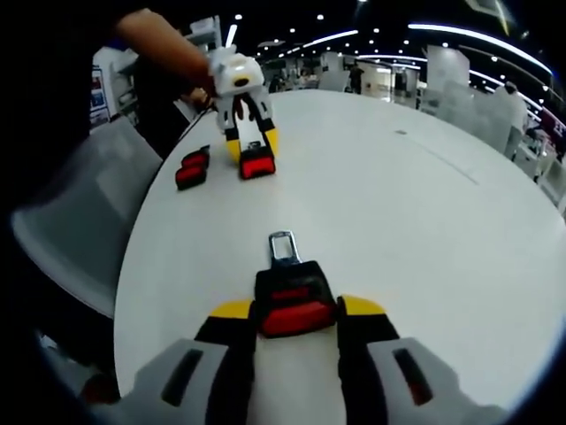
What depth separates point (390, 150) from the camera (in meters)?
0.316

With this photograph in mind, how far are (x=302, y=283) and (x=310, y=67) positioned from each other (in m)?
6.501

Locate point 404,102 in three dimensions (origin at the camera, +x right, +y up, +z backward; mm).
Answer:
(3383, 3387, -3948)

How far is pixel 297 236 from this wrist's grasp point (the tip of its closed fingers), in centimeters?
6.8

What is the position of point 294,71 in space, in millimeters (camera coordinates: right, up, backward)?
(171, 4619, -4590)

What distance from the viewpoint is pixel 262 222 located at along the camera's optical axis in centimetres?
19.8

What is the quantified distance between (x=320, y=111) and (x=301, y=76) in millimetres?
5350

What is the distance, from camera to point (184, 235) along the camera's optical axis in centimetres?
19.3

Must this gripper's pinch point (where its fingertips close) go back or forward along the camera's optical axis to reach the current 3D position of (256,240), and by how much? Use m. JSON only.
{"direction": "forward", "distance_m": 0.054}

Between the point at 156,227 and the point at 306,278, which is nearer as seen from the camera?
the point at 306,278

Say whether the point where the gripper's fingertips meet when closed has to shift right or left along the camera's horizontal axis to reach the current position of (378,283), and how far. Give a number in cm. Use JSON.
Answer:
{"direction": "right", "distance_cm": 6.8}

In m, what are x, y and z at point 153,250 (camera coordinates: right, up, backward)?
(-0.164, -0.039, -0.180)

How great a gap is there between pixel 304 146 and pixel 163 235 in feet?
0.940

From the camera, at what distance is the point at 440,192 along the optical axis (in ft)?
0.685

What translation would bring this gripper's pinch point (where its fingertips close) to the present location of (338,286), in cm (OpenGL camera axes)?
(3.4, 0.8, -1.1)

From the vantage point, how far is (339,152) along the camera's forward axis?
311 millimetres

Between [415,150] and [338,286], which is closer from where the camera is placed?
[338,286]

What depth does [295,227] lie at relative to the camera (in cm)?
18.7

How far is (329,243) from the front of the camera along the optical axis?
0.169 meters

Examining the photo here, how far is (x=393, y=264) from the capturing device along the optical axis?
0.469ft

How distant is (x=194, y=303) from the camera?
13.2cm

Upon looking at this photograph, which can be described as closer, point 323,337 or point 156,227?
point 323,337

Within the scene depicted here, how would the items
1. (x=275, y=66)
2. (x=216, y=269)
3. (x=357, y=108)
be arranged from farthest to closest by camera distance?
(x=275, y=66)
(x=357, y=108)
(x=216, y=269)

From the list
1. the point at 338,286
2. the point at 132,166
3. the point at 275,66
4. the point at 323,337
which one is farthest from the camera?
the point at 275,66

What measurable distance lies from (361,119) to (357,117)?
23mm

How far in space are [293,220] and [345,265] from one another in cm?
7.3

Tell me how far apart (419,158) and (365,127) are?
200 mm
